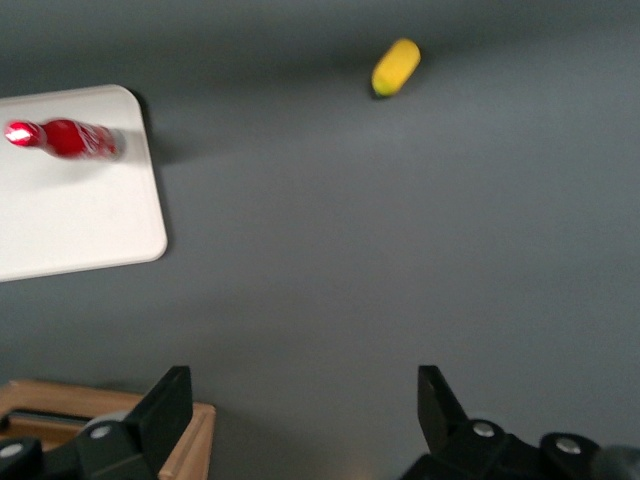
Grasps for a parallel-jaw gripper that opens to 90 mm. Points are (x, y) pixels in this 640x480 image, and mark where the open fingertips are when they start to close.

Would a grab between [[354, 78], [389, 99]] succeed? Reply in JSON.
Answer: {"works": false, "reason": "slips"}

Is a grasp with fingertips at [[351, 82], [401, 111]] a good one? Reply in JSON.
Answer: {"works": false, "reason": "slips"}

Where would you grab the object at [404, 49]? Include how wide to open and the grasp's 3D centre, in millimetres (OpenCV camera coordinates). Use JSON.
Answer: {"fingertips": [[376, 56], [410, 83]], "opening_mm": 64, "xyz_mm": [101, -252, 565]}

